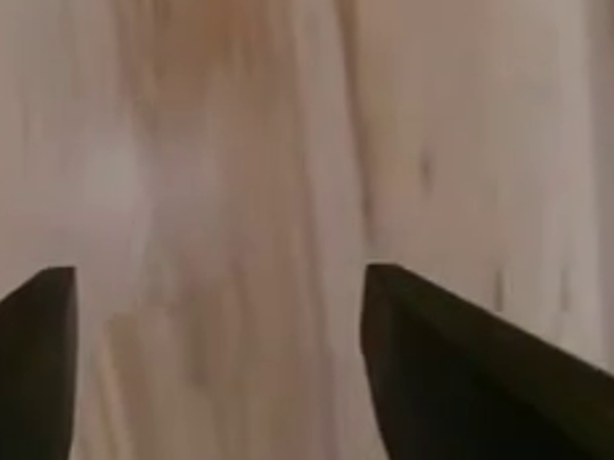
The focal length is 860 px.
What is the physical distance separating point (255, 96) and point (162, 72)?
19 mm

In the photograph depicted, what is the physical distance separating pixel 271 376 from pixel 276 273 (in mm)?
25

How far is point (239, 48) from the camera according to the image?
0.560 feet

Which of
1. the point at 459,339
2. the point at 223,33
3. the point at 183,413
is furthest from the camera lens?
the point at 183,413

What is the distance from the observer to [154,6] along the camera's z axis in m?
0.166

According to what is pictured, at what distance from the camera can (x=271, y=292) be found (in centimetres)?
19.0

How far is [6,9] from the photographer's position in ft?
0.535

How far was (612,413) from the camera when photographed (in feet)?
0.246

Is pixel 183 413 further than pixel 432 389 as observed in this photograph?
Yes

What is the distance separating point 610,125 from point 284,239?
0.068m

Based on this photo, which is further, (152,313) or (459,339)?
(152,313)

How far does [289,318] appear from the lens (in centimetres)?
19.2

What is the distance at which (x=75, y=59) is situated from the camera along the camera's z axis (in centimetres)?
16.8

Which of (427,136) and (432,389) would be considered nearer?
(432,389)

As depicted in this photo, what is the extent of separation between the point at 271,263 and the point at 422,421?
0.317 ft

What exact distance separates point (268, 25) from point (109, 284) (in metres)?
0.066

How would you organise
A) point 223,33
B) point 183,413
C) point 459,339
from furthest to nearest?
point 183,413, point 223,33, point 459,339

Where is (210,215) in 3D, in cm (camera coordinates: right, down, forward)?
(-2.1, -0.3, 18.2)

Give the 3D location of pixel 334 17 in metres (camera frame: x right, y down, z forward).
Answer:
(0.005, -0.042, 0.170)

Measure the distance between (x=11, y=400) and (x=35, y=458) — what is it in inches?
0.46

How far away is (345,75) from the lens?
0.175 m

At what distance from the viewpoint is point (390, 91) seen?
17.7cm

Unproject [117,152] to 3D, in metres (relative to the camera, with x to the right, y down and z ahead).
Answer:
(-0.040, -0.016, 0.176)
